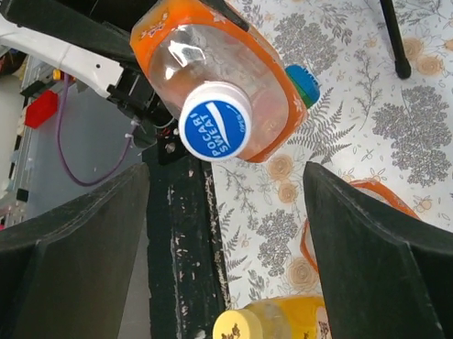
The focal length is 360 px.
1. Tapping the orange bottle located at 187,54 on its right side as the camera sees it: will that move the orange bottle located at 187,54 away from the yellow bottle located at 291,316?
yes
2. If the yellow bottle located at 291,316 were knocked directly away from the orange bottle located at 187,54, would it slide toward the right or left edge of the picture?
right
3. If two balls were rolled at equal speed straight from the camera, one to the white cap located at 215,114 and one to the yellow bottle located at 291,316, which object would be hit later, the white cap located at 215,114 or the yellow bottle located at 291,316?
the yellow bottle
